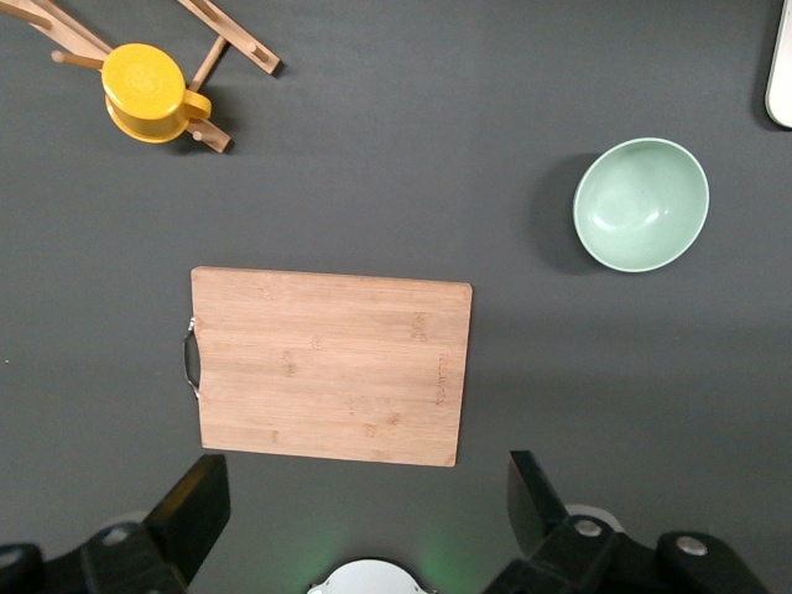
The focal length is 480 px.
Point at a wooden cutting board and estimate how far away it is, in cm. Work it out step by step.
Pixel: (326, 365)
Endpoints: (201, 358), (463, 375)
Size in the image = √((463 - 201)² + (375 - 358)²) = 263 px
Actual size ≈ 32.2 cm
Distance from the camera = focal length × actual size / size in the image = 480 × 32.2 / 263 = 58.8 cm
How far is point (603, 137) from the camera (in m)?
0.517
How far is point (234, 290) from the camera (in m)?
0.566
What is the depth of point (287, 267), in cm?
56.6
